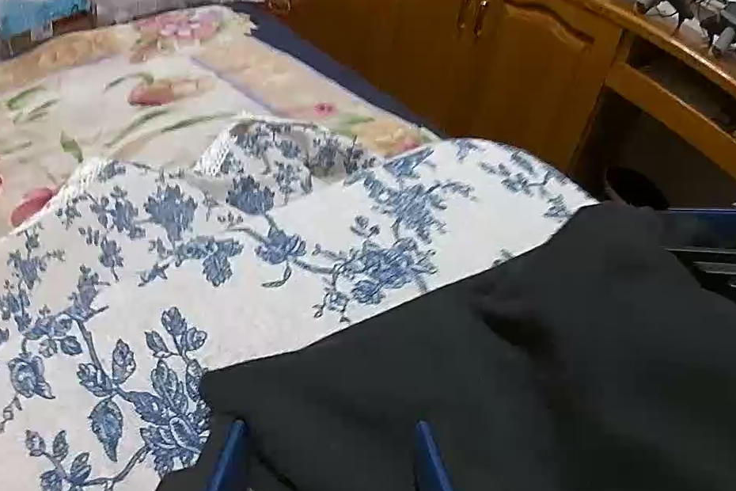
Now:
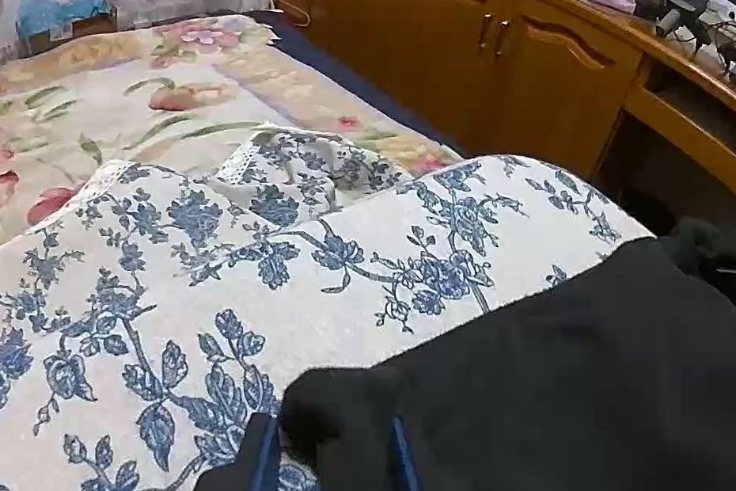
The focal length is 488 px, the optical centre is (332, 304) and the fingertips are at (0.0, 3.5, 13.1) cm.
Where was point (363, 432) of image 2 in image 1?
[289, 420]
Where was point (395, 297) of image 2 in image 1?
[334, 288]
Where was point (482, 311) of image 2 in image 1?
[415, 297]
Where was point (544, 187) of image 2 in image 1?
[498, 170]
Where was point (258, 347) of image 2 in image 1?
[200, 342]
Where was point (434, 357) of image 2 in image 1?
[355, 343]
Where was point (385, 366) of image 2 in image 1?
[306, 354]
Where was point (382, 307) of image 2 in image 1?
[321, 299]
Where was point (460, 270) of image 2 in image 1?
[403, 258]
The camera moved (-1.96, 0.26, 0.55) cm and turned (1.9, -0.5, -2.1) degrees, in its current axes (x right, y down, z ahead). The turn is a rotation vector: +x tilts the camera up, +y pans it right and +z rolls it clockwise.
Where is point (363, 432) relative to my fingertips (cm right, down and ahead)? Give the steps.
Match in image 1: (289, 420)
Lens distortion: small
Without the rotation = (289, 420) rotated by (-1.9, 0.5, 2.1) degrees = (288, 436)
Disparity in x = 288 - 363 = -75 px
Pixels from centre = 288 - 332 = -44 px
Depth = (focal length × move right - pixels from centre × move ahead) / disparity = (488 × (-1.96) - (-44) × 0.55) / (-75) = (-956.48 - (-24.2)) / (-75) = -932.28 / (-75) = 12.4 cm
Right of the camera = (x - centre x) × depth / focal length = (363 - 332) × 12.4 / 488 = 0.8 cm
Down from the camera = (y - centre y) × depth / focal length = (432 - 304) × 12.4 / 488 = 3.3 cm
Offset = (right, down, depth) - fingertips = (0.8, 3.3, 12.4) - (0.0, 3.5, 13.1) = (0.8, -0.2, -0.7) cm
Between the fingers? yes
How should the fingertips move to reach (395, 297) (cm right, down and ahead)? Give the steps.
Match in image 1: (334, 288)
Lens distortion: small
Without the rotation = (334, 288) rotated by (-1.9, 0.5, 2.1) degrees = (339, 304)
Disparity in x = 339 - 395 = -56 px
Pixels from centre = 339 - 332 = 7 px
Depth = (focal length × move right - pixels from centre × move ahead) / disparity = (488 × (-1.96) - 7 × 0.55) / (-56) = (-956.48 - 3.85) / (-56) = -960.33 / (-56) = 17.1 cm
Right of the camera = (x - centre x) × depth / focal length = (395 - 332) × 17.1 / 488 = 2.2 cm
Down from the camera = (y - centre y) × depth / focal length = (297 - 304) × 17.1 / 488 = -0.2 cm
Offset = (right, down, depth) - fingertips = (2.2, -0.2, 17.1) - (0.0, 3.5, 13.1) = (2.2, -3.7, 4.0) cm
Between the fingers? no
